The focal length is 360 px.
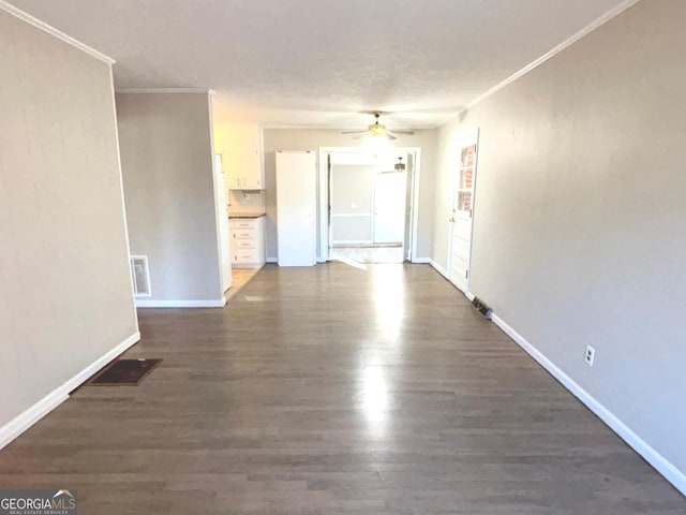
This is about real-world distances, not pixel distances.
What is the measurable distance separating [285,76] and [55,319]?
2.74 meters

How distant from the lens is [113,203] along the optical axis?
10.2ft

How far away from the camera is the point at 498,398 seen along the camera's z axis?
99.7 inches

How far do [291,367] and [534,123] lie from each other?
115 inches

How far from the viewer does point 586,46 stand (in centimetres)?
247

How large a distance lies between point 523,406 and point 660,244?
1.28 metres

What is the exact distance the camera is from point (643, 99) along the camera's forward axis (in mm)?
1998

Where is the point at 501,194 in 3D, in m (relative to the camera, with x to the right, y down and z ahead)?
(1.66, -0.66, 3.84)

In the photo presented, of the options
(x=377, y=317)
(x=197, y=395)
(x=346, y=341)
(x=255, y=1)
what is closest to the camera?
(x=255, y=1)

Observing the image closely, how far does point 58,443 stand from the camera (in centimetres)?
209

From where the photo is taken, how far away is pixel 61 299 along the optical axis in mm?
2527

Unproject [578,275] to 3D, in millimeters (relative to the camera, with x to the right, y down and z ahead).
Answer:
(1646, 124, 2553)

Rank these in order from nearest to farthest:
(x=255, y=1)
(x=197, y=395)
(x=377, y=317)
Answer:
(x=255, y=1) < (x=197, y=395) < (x=377, y=317)

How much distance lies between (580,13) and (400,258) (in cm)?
560

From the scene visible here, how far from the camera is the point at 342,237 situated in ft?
33.5

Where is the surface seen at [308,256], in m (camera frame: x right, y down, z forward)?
(-0.65, -0.01, 6.81)

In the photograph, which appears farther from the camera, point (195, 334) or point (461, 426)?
point (195, 334)

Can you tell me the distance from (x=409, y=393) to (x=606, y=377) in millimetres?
1229

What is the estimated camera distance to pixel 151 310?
4344 millimetres

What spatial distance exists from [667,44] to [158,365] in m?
3.92

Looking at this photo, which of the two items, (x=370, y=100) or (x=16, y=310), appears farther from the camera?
(x=370, y=100)

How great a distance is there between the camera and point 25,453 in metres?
2.01

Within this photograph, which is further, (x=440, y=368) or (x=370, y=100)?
(x=370, y=100)
